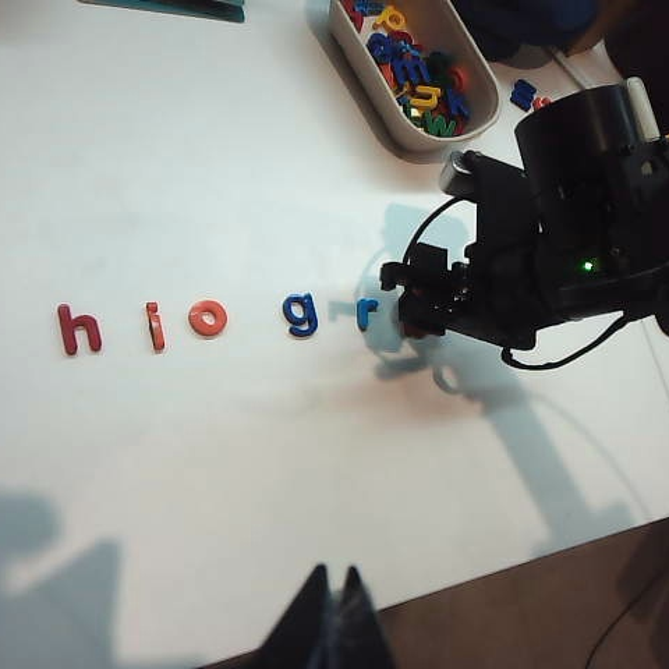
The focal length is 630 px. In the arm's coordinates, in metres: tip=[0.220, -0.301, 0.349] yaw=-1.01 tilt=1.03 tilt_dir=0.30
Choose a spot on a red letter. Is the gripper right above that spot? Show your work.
Red letter: at (204, 307)
Going straight down, the gripper lands at: (140, 635)
Error right in the picture ≈ 0.000 m
Error up in the picture ≈ 0.203 m
Picture right, in the arm's axes = (cos(yaw), sin(yaw)) = (cos(-1.01), sin(-1.01)) = (0.532, -0.847)
Picture up, in the arm's axes = (-sin(yaw), cos(yaw)) = (0.847, 0.532)
Move = error right · picture right + error up · picture up = 0.000 · (0.532, -0.847) + 0.203 · (0.847, 0.532) = (0.172, 0.108) m
Target = tip + move = (0.220, -0.301) + (0.172, 0.108) = (0.392, -0.193) m
Distance to move = √(0.172² + 0.108²) = 0.203 m
Lined up (within 0.02 m)? 0.203 ≥ 0.02, so no
